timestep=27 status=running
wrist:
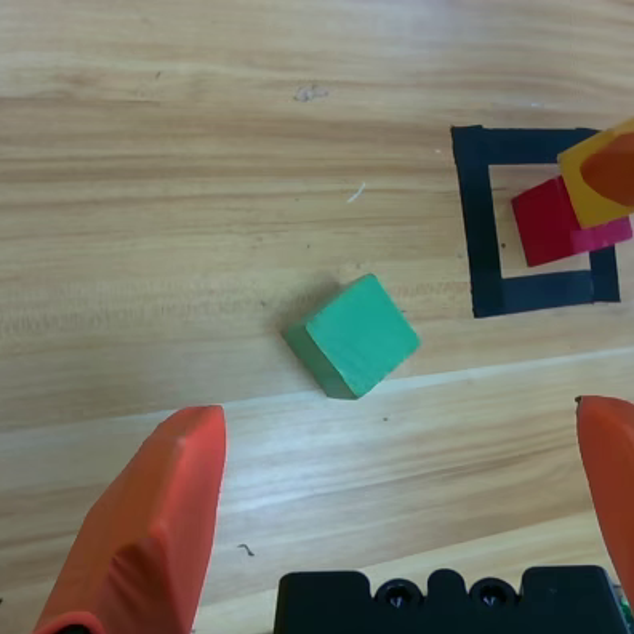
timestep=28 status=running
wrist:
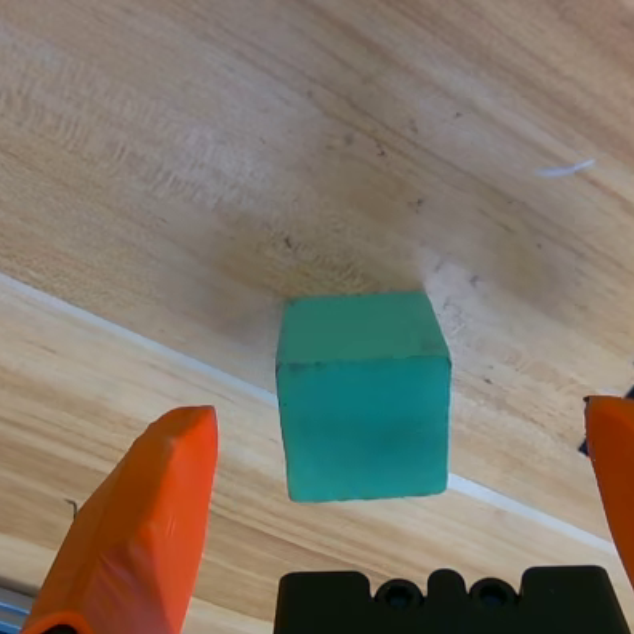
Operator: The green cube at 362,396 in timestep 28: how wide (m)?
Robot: Approx. 0.040 metres.
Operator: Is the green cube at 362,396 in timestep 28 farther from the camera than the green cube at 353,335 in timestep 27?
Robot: No.
